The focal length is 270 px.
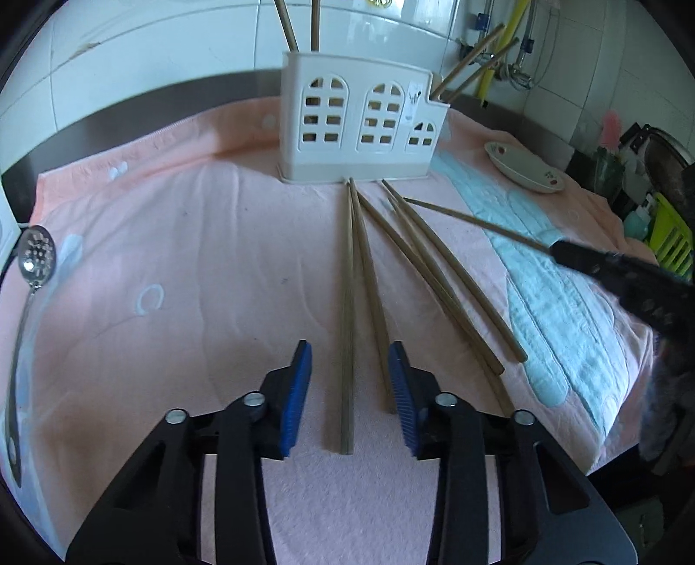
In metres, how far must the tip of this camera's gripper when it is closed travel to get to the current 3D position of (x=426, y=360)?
0.056

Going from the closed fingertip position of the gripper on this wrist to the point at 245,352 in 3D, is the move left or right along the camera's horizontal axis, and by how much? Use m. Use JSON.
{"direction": "left", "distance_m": 0.060}

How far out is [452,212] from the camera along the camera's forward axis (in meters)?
0.278

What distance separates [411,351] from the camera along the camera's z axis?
158mm

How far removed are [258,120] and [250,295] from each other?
268mm

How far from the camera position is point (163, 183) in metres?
0.244

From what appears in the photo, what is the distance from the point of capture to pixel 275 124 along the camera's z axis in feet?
1.037

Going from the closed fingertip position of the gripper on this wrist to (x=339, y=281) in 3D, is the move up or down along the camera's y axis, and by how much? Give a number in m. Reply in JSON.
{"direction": "up", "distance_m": 0.034}

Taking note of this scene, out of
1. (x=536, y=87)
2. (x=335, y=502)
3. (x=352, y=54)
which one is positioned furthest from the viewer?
(x=536, y=87)

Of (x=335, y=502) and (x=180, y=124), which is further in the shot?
(x=180, y=124)

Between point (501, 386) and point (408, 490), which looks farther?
point (501, 386)

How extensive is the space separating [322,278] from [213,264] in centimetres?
8.3

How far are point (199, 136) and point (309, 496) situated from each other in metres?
0.373

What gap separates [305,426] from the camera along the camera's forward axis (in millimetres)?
120

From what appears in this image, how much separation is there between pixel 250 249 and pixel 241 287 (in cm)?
3.7

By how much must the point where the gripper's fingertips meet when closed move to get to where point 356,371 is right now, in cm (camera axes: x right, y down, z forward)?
(0.4, 1.6, 1.5)

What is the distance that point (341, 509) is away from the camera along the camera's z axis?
93mm

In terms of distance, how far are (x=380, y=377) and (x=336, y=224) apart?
0.453 ft

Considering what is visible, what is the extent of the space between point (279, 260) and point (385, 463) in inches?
5.97

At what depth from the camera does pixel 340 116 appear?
22.5cm

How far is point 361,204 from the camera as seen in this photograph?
0.259 meters

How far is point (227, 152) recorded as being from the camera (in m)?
0.299

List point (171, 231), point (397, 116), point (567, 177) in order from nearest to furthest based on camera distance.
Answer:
point (171, 231)
point (397, 116)
point (567, 177)

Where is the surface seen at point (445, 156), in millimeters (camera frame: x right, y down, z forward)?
(164, -215, 408)

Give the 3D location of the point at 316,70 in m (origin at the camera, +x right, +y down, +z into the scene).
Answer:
(-0.030, -0.187, 0.182)

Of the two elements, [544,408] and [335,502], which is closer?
[335,502]

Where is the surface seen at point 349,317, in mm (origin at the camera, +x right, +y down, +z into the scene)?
(-1, 23, 168)
